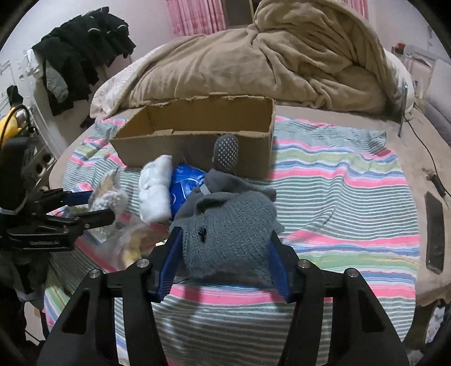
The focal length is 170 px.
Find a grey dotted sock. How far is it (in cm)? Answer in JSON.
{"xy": [226, 152], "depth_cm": 15.9}
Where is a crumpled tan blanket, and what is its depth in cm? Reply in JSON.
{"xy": [267, 62], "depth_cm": 38.5}
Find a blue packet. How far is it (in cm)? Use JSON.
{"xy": [184, 188], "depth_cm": 20.5}
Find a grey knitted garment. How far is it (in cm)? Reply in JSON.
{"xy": [228, 225], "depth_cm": 11.2}
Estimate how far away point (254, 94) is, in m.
0.45
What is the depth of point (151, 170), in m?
0.20
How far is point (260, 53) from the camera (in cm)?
38.5
